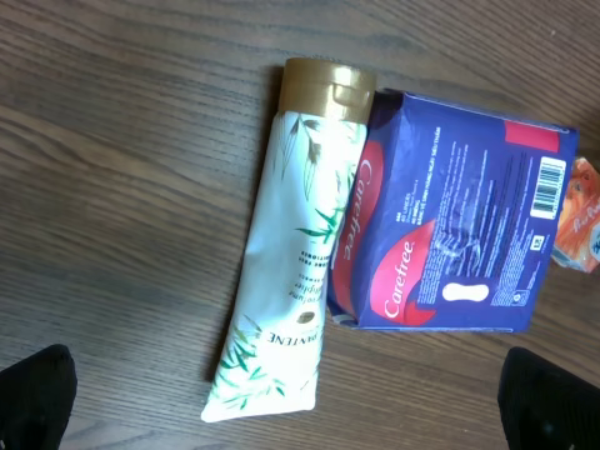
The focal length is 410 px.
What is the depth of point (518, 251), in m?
0.222
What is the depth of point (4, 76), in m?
0.197
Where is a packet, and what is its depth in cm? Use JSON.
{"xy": [593, 224], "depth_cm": 26.1}
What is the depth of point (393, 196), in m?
0.198
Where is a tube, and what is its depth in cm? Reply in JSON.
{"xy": [268, 370], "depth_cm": 22.8}
